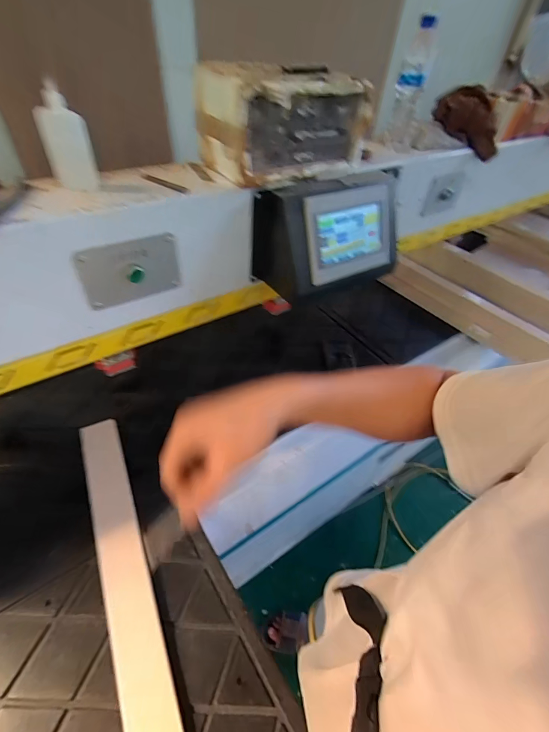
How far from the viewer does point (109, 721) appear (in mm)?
448

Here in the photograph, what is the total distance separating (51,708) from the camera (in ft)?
1.479

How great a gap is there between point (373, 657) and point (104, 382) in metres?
0.742

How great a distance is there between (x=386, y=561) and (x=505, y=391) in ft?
4.420

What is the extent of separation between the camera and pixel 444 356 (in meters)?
1.088

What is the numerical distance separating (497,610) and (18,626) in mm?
656

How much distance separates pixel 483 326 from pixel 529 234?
72.2 cm

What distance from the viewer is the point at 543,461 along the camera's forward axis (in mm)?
251

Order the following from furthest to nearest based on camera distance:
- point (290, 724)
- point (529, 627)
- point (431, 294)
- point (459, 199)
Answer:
point (431, 294), point (459, 199), point (290, 724), point (529, 627)

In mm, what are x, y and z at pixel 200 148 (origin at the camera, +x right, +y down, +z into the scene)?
(-129, -379, 592)

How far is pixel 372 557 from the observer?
140.1 centimetres

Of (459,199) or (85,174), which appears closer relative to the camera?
(85,174)

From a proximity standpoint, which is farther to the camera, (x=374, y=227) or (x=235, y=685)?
(x=374, y=227)

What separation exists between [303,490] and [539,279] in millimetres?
1169

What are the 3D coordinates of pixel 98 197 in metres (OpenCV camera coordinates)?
(-0.250, -0.239, 0.481)

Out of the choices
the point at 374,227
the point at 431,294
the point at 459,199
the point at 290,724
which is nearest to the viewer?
the point at 290,724

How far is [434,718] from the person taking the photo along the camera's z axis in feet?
0.770

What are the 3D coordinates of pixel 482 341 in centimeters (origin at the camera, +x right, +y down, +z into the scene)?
(67.0, -7.9, 109.6)

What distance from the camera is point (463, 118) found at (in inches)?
33.10

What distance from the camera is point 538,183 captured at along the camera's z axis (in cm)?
118.9

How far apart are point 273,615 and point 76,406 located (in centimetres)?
102.8

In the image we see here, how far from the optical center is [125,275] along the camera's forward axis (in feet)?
1.728

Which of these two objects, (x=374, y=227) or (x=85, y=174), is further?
(x=374, y=227)
